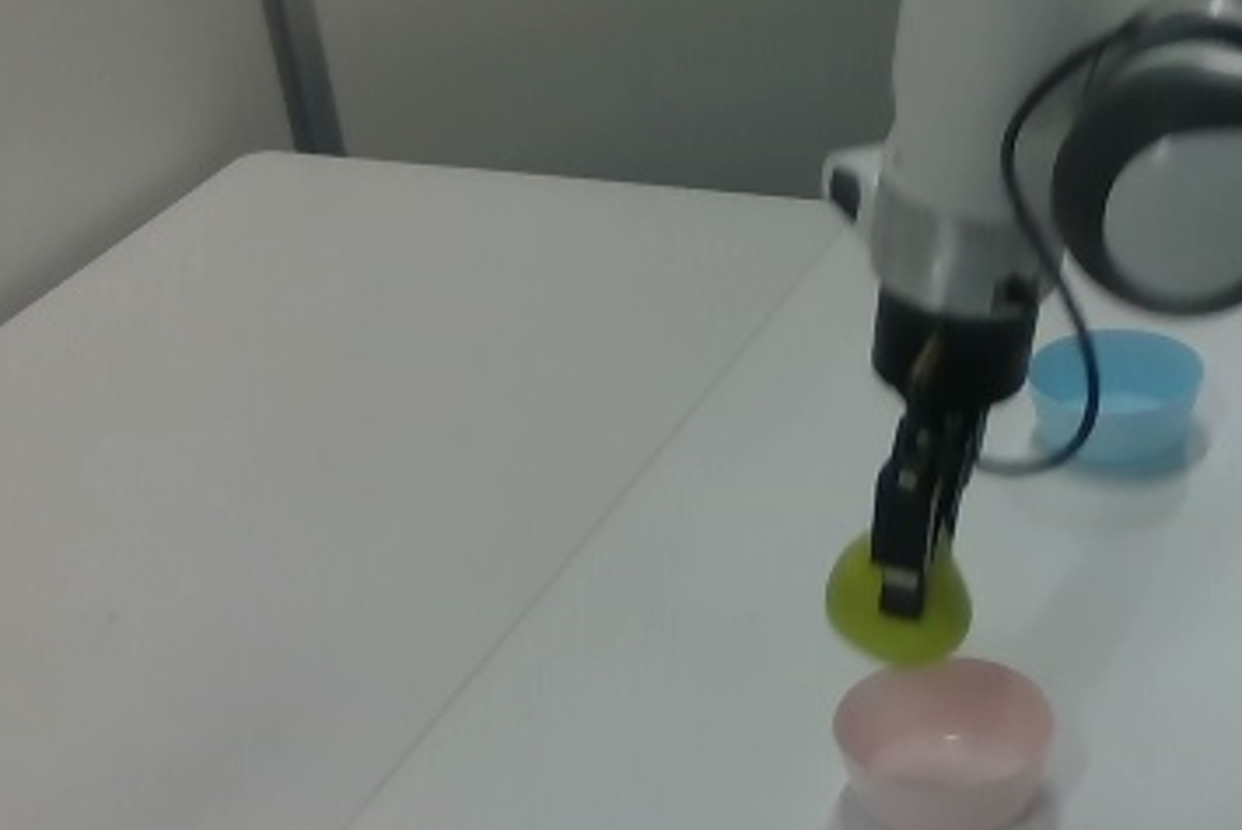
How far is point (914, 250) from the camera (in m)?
0.926
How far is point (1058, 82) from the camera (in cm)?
87.4
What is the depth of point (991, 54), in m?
0.861
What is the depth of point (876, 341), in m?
0.983
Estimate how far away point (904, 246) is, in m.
0.929
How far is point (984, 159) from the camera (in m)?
0.893
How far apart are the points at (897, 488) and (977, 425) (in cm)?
7.7
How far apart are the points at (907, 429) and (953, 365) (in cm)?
4.1
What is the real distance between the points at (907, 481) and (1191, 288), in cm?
19.3
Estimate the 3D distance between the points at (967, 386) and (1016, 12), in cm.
17.7
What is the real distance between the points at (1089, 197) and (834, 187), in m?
0.212
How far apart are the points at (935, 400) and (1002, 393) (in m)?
0.031
